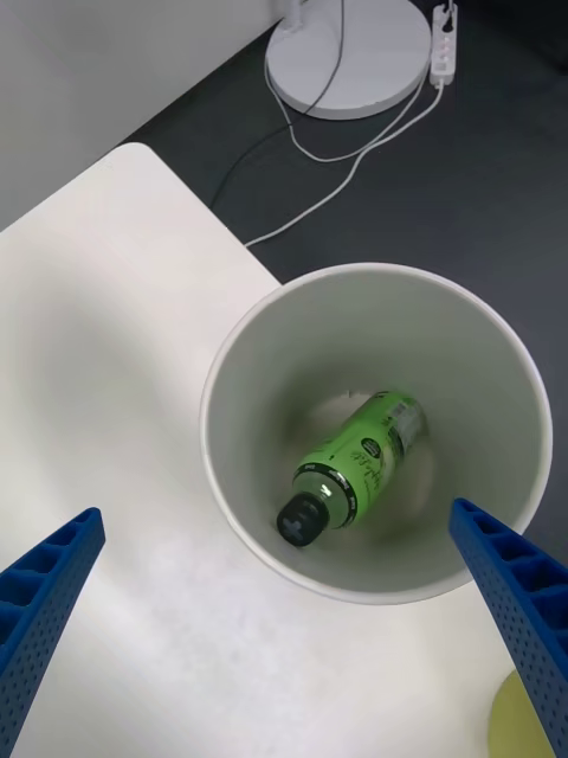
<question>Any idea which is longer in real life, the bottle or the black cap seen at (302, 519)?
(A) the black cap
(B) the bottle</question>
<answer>(B)</answer>
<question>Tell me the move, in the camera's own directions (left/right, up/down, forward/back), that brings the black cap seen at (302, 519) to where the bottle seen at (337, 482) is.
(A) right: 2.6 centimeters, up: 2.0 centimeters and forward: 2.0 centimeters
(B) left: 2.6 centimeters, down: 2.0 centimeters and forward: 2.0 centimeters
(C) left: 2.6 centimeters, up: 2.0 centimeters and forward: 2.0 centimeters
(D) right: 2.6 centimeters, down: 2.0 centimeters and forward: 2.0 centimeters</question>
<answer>(A)</answer>
